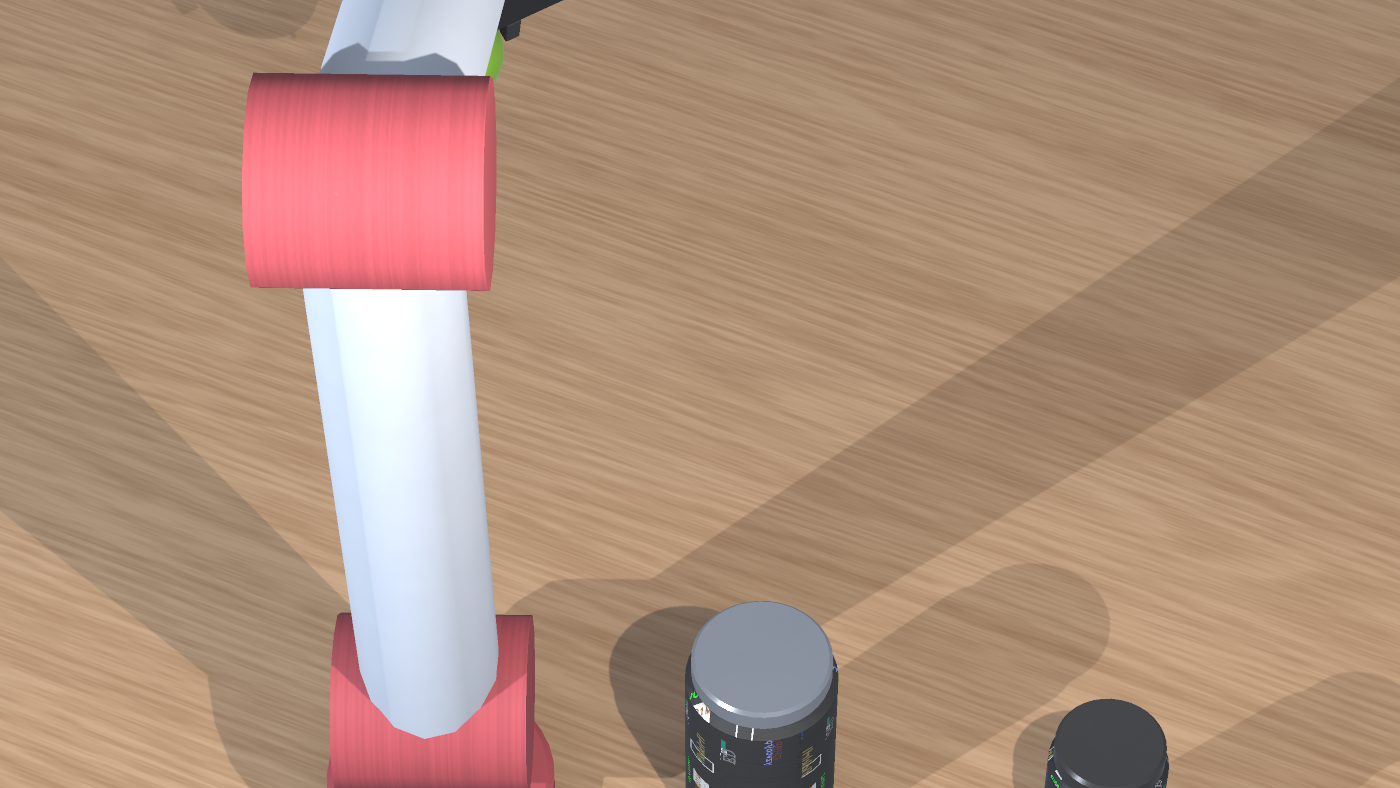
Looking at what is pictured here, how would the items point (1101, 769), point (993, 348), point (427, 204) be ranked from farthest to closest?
point (993, 348), point (1101, 769), point (427, 204)

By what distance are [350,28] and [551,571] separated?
65.7 centimetres

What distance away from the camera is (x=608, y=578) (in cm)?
263.9

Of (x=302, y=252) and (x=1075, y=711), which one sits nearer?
(x=302, y=252)

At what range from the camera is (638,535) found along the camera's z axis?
8.725 feet

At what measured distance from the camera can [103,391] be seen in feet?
8.954

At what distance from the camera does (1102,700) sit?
95.61 inches

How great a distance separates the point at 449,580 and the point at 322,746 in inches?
13.09

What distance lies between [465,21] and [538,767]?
592 millimetres

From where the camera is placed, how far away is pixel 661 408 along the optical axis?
107.12 inches

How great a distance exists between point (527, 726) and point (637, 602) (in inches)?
8.73

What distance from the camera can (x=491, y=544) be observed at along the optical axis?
2.655 meters

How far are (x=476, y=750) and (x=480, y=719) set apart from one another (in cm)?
1.8

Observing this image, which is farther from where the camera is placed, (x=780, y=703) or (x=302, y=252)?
(x=780, y=703)

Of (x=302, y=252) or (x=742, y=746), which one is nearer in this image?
(x=302, y=252)

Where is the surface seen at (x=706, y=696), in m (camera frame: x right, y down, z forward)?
(0.004, 0.168, 2.408)

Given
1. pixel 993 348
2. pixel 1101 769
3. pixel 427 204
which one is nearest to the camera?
pixel 427 204

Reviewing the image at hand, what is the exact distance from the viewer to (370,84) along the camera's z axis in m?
1.981

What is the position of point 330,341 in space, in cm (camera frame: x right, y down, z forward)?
(-17.7, -2.5, 206.9)

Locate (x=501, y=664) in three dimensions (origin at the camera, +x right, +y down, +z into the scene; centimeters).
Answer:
(-11.1, 15.1, 240.9)

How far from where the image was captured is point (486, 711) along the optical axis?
240.2 centimetres

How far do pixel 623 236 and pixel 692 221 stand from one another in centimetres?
4.7

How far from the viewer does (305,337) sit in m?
2.756
